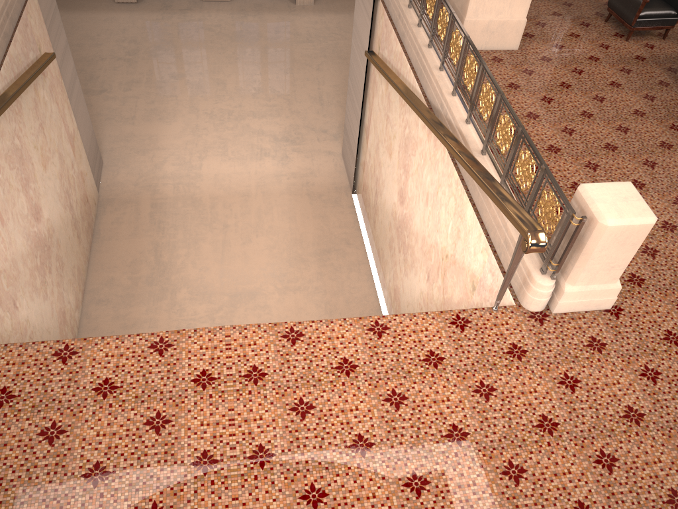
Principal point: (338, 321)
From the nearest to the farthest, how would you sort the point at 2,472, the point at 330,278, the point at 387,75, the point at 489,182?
the point at 2,472
the point at 489,182
the point at 387,75
the point at 330,278

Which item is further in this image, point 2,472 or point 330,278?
point 330,278

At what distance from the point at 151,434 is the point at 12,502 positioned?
0.74 meters

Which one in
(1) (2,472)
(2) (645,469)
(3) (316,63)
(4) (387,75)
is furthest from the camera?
(3) (316,63)

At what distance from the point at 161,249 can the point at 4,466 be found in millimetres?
5560

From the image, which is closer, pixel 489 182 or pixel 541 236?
pixel 541 236

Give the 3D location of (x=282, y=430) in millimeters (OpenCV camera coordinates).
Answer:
(-325, 624, 3347)

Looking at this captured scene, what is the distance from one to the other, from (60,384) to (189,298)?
4.41m

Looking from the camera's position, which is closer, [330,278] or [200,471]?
[200,471]

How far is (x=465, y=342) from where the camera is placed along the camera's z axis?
3.84m

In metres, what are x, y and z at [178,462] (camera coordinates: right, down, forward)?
(-0.88, 0.77, 3.18)

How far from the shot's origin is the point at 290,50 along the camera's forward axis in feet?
39.9

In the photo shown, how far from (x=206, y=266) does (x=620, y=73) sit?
5.56 m

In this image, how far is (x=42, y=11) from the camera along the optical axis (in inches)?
271

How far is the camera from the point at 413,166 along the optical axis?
621cm

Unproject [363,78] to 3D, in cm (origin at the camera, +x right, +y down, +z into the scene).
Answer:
(34, -328, 789)

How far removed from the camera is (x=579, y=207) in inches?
144

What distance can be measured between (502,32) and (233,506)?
5701 millimetres

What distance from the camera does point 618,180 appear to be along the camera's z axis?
200 inches

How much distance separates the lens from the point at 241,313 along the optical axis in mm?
7677

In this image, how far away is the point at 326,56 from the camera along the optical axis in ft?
39.7

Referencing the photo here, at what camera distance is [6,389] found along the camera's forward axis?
3386 mm

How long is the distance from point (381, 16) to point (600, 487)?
6056 millimetres
